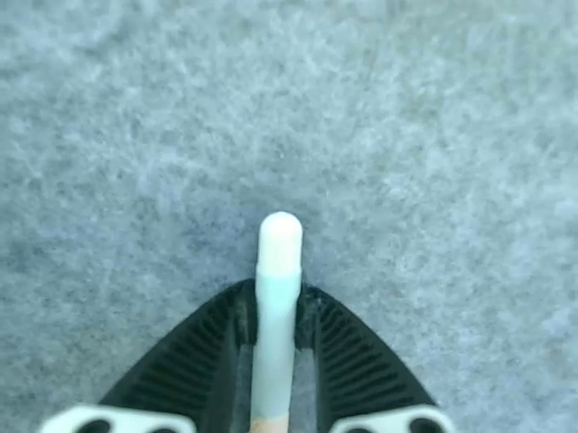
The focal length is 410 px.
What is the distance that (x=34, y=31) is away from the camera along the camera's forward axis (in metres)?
0.093

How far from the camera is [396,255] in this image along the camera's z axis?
11.3 cm

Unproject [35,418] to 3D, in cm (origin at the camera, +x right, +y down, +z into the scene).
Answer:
(-9.1, 6.9, 14.0)

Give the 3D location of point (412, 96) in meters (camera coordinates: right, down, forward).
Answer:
(0.027, -0.028, 0.097)

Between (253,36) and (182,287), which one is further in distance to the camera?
(182,287)

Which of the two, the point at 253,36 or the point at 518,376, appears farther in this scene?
the point at 518,376

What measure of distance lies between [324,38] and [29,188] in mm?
85

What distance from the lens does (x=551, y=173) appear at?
0.103m

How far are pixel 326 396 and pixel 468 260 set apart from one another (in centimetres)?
5.6

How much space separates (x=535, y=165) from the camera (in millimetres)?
102

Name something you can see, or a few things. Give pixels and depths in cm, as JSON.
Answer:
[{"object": "pale pen", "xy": [278, 253], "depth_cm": 10.7}]

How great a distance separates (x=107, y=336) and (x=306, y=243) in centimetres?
6.9

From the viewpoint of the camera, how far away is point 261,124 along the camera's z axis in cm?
10.0

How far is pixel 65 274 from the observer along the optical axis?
0.385ft

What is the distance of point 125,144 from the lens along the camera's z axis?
4.04 inches

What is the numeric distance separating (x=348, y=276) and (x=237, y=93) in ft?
0.189

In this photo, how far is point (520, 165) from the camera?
102 mm
